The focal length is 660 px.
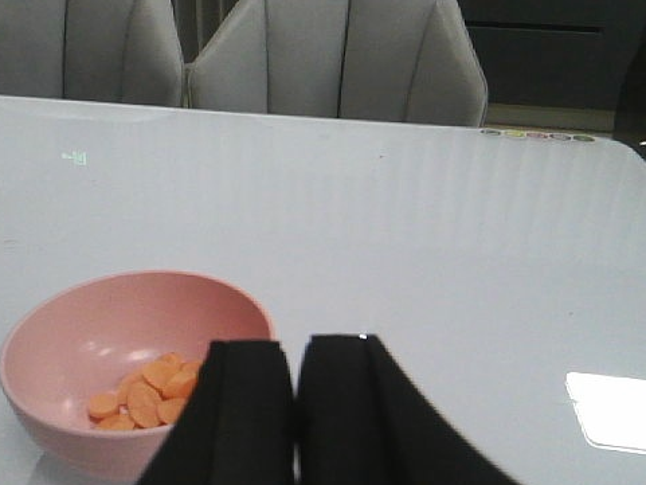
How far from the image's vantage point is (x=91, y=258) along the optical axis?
523 millimetres

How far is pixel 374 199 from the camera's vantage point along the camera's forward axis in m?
0.660

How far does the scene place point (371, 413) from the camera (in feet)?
0.315

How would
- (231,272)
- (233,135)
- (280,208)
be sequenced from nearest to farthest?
(231,272), (280,208), (233,135)

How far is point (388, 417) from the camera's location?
90 mm

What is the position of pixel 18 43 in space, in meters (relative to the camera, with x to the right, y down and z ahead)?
(-0.539, -0.351, 1.129)

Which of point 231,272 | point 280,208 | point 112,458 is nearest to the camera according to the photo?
point 112,458

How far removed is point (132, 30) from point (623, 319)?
90.7 cm

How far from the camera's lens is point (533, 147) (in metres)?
0.822

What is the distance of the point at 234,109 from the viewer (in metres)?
1.097

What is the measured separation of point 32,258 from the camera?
1.697 ft

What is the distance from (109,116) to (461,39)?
1.829 feet

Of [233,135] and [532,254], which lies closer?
[532,254]

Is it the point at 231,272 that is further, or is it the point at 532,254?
the point at 532,254

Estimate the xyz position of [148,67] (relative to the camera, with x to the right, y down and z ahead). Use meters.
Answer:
(-0.291, -0.291, 1.075)

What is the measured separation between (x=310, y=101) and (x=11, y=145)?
55.4 cm

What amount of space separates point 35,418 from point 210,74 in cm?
85.3

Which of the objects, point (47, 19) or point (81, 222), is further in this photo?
point (47, 19)

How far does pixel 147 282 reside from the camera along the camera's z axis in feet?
1.311

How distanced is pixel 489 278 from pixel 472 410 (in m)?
0.159

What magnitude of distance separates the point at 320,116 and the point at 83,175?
571mm

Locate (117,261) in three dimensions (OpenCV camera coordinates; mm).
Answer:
(-164, 15, 522)

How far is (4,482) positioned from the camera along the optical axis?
329 millimetres
